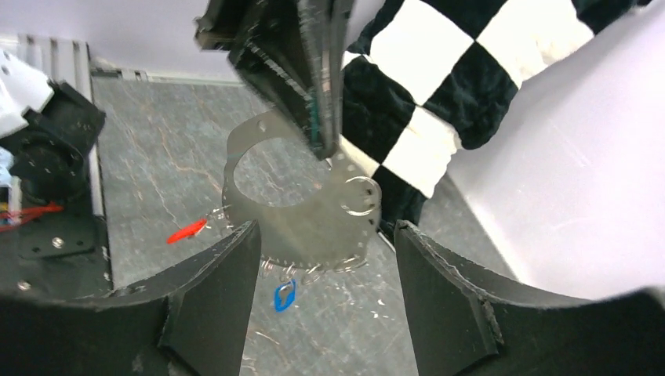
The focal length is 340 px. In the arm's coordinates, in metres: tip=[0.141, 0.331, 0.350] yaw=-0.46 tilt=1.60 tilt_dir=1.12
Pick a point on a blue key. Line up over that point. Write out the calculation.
Blue key: pixel (285, 291)
Where the gripper would land: below the picture
Error right in the picture ~ 0.071 m
Error up in the picture ~ 0.119 m
Picture right, in the arm's axes = (cos(yaw), sin(yaw)) = (cos(-0.46), sin(-0.46)) = (0.896, -0.444)
Picture up, in the arm's axes = (-sin(yaw), cos(yaw)) = (0.444, 0.896)
Move = error right * picture right + error up * picture up = 0.071 * (0.896, -0.444) + 0.119 * (0.444, 0.896) = (0.116, 0.075) m
Goal = tip + move = (0.141, 0.331) + (0.116, 0.075) = (0.257, 0.406) m
Length of the move = sqrt(0.116**2 + 0.075**2) = 0.138 m
Lined up already (within 0.02 m)? 0.138 >= 0.02, so no
